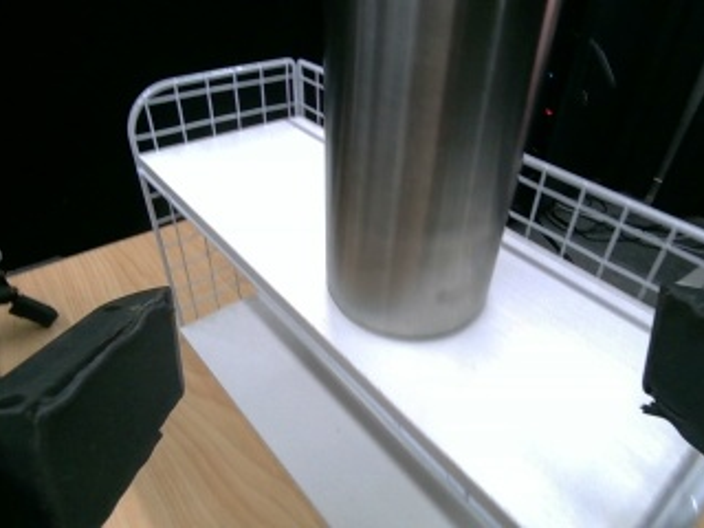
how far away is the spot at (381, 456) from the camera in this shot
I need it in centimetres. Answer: Looks like 38.0 cm.
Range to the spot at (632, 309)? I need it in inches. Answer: Close to 9.7 in.
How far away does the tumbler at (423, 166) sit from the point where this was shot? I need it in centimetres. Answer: Estimated at 17.4 cm.
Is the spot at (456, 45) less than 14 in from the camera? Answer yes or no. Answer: yes
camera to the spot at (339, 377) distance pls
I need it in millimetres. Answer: The camera is 440 mm from the spot at (339, 377).
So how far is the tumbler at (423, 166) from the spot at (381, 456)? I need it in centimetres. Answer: I'd say 28.0 cm.
